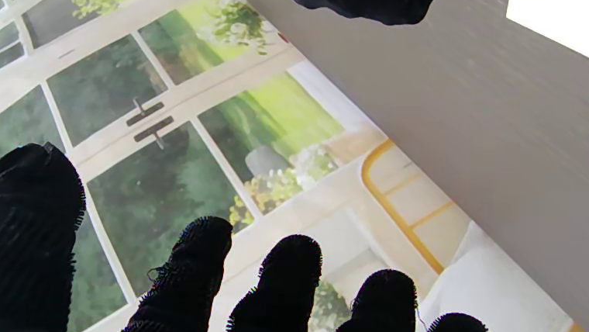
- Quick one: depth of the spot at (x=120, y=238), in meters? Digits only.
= 0.599
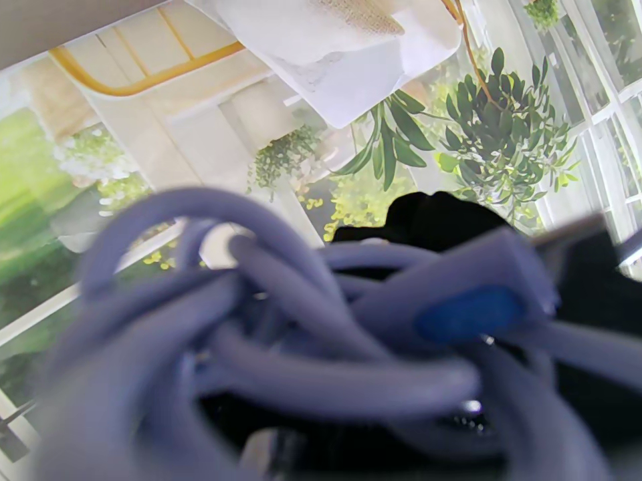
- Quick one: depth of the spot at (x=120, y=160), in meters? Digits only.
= 0.381
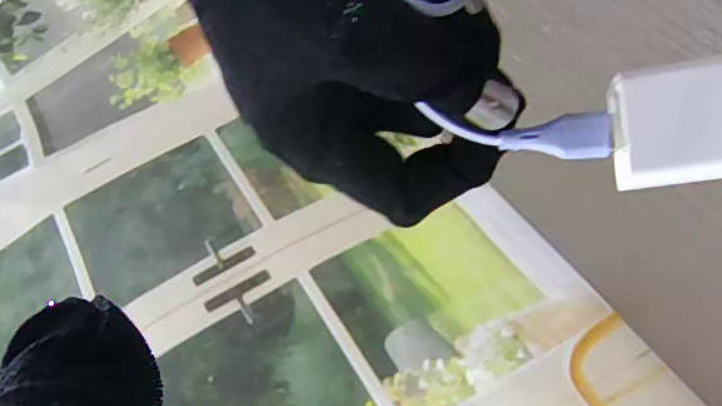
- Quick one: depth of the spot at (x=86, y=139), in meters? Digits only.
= 0.898
